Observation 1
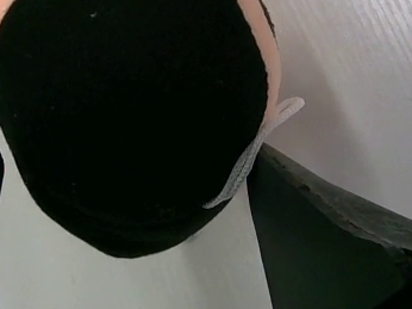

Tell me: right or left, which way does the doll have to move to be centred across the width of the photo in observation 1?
right
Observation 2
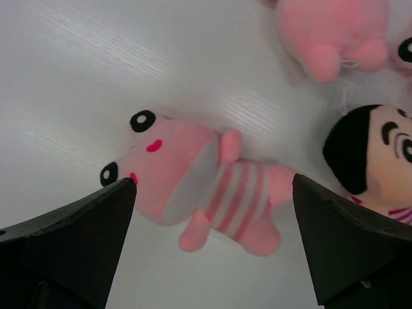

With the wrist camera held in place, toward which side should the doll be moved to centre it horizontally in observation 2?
left
